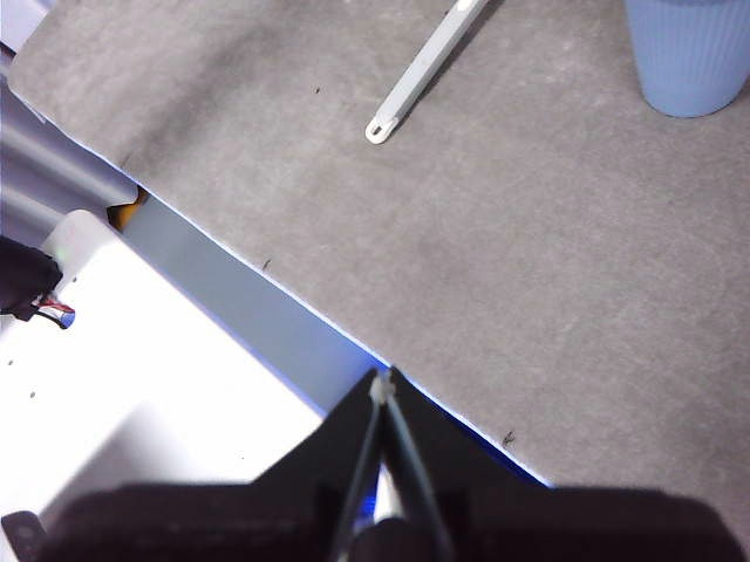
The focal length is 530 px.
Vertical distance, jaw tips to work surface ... 19.3 cm.
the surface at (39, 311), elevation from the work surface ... 1.6 cm.
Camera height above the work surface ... 31.8 cm.
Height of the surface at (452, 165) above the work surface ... 0.0 cm.
